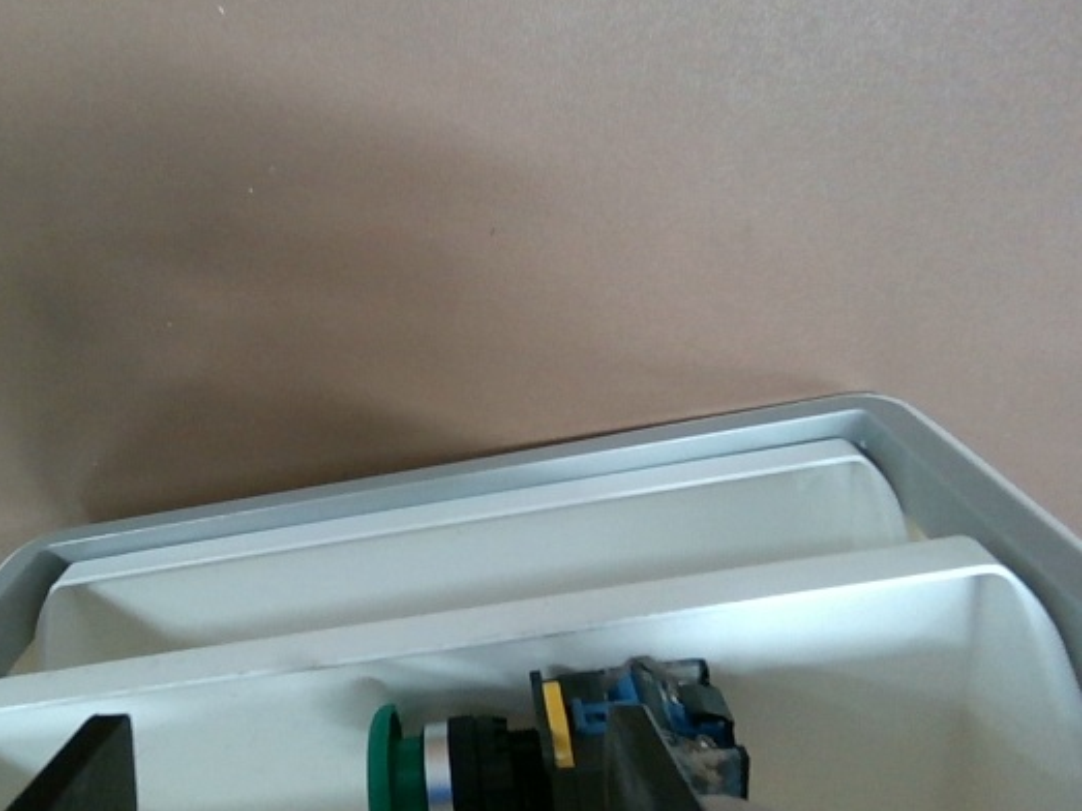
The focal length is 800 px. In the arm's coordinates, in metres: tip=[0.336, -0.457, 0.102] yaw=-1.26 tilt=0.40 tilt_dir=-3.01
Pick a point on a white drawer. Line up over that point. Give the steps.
White drawer: pixel (379, 634)
Spot straight below the gripper: (385, 665)
Offset right in the picture ≈ -0.002 m
Offset up in the picture ≈ 0.003 m
Picture right, in the arm's axes = (cos(yaw), sin(yaw)) = (cos(-1.26), sin(-1.26)) = (0.306, -0.952)
Picture up, in the arm's axes = (-sin(yaw), cos(yaw)) = (0.952, 0.306)
Move = offset right × picture right + offset up × picture up = -0.002 × (0.306, -0.952) + 0.003 × (0.952, 0.306) = (0.002, 0.003) m
Goal = tip + move = (0.336, -0.457) + (0.002, 0.003) = (0.338, -0.454) m
Distance to move = √(0.002² + 0.003²) = 0.004 m
Lined up before the move (within 0.02 m)? 0.004 < 0.02, so yes
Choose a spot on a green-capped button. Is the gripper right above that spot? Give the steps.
Green-capped button: pixel (472, 789)
Spot straight below the gripper: (385, 665)
Offset right in the picture ≈ 0.019 m
Offset up in the picture ≈ -0.008 m
Picture right, in the arm's axes = (cos(yaw), sin(yaw)) = (cos(-1.26), sin(-1.26)) = (0.306, -0.952)
Picture up, in the arm's axes = (-sin(yaw), cos(yaw)) = (0.952, 0.306)
Move = offset right × picture right + offset up × picture up = 0.019 × (0.306, -0.952) + (-0.008) × (0.952, 0.306) = (-0.002, -0.021) m
Goal = tip + move = (0.336, -0.457) + (-0.002, -0.021) = (0.334, -0.478) m
Distance to move = √((-0.002)² + (-0.021)²) = 0.021 m
Lined up (within 0.02 m)? 0.021 ≥ 0.02, so no
